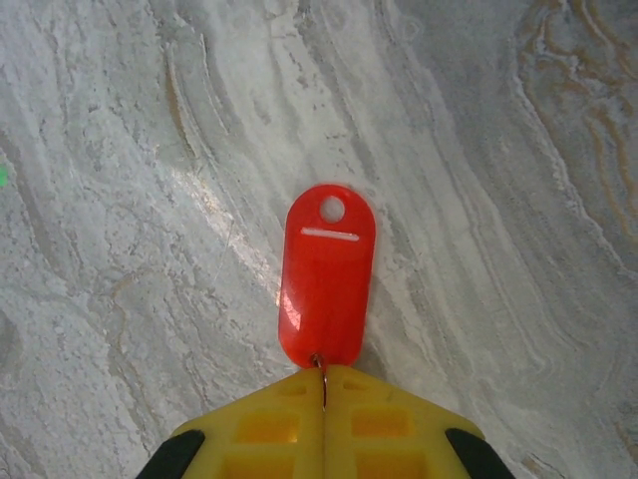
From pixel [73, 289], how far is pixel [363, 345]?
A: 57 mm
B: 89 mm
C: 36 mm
B: 89 mm
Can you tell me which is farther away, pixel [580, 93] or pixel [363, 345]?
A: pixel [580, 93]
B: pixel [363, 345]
B: pixel [363, 345]
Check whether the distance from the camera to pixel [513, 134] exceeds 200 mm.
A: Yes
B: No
B: No
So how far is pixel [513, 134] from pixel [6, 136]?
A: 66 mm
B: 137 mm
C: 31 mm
B: 137 mm
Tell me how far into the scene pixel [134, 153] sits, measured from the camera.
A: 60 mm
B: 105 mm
B: 105 mm
